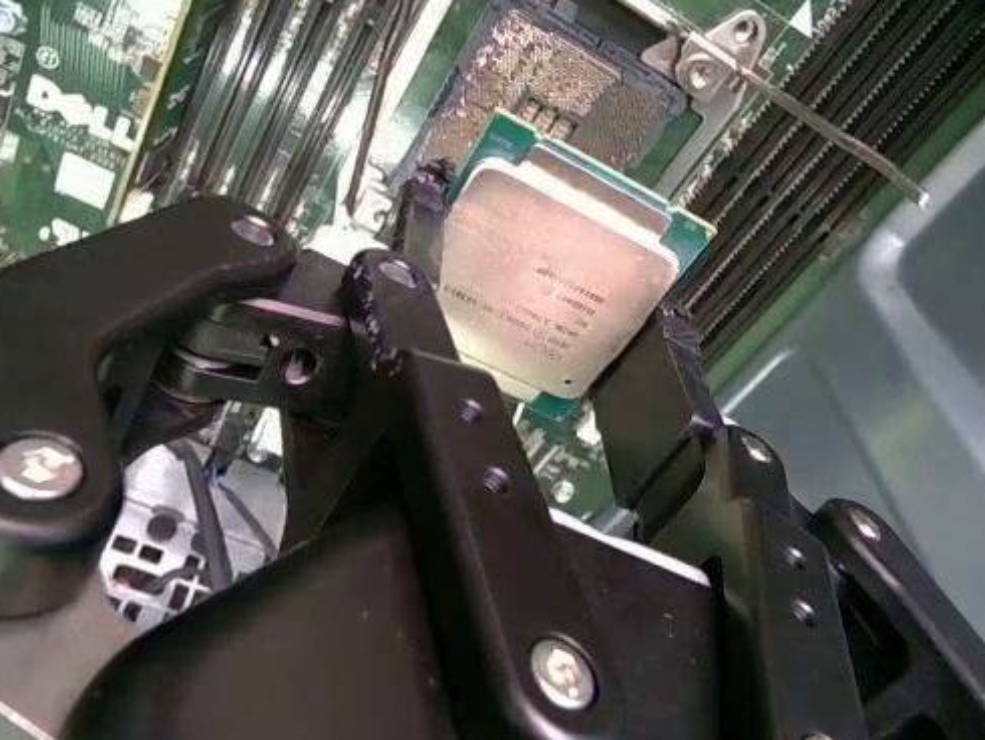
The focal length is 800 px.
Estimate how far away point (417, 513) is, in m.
0.078
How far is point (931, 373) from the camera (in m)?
0.178
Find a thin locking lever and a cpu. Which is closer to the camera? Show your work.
Thin locking lever: pixel (831, 123), depth: about 18.7 cm
Cpu: pixel (559, 270), depth: about 14.4 cm
Compare the depths: 14.4 < 18.7
Closer to the camera: cpu
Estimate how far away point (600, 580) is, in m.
0.085
